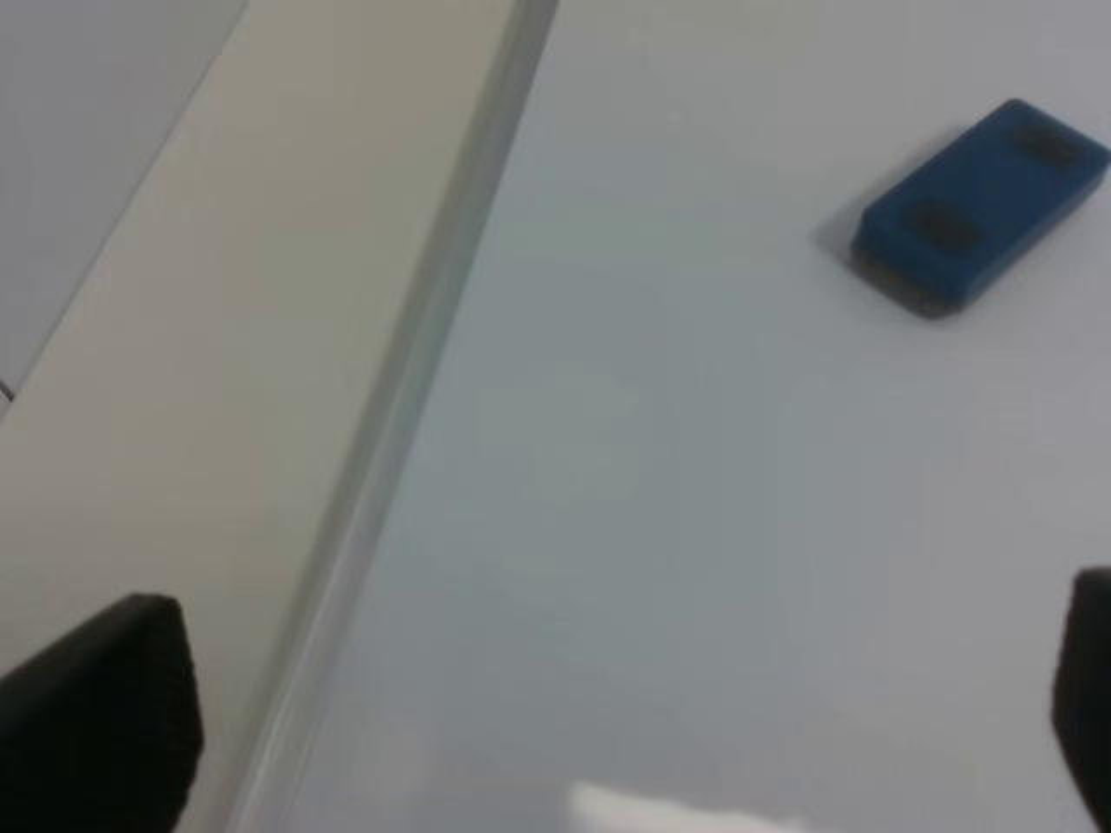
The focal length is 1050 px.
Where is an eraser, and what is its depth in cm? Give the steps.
Pixel: (981, 203)
Endpoints: (879, 290), (1063, 123)
Size in pixels = sqrt((1063 - 879)^2 + (290 - 123)^2) = 248 px
Actual size ≈ 10.6 cm
Depth = focal length * actual size / size in pixels = 1050 * 10.6 / 248 = 44.9 cm
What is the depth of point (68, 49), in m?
0.495
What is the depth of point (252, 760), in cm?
37.1
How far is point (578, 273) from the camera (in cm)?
47.4
